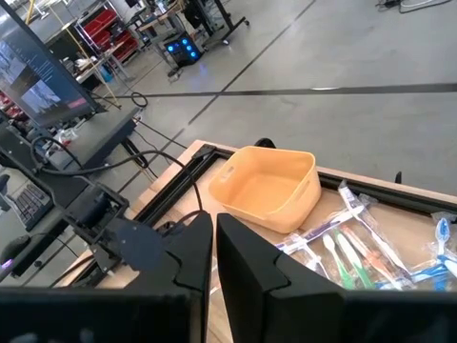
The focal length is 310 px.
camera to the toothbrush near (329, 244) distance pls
46.8 centimeters or so.
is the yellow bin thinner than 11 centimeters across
No
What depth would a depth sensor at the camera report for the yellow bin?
66.7 centimeters from the camera.
